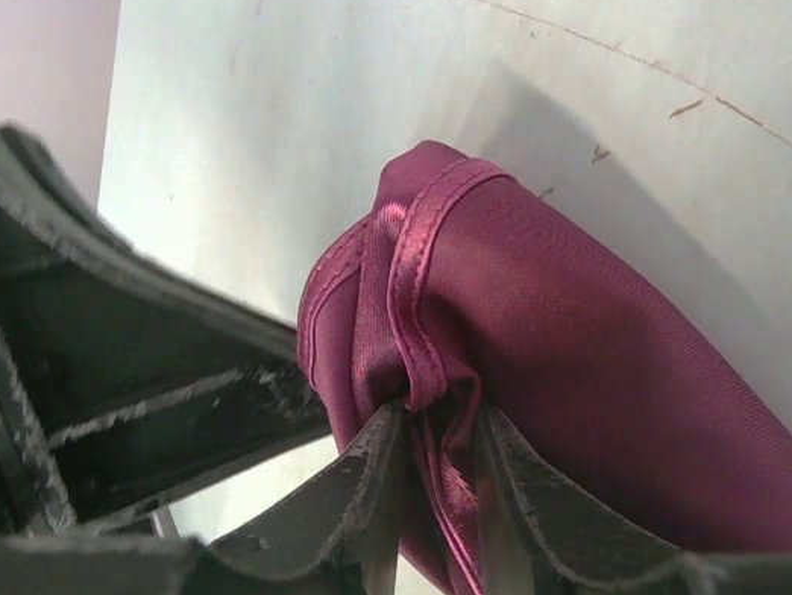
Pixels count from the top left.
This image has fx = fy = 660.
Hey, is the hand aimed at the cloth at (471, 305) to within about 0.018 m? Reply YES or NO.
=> NO
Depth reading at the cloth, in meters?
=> 0.127 m
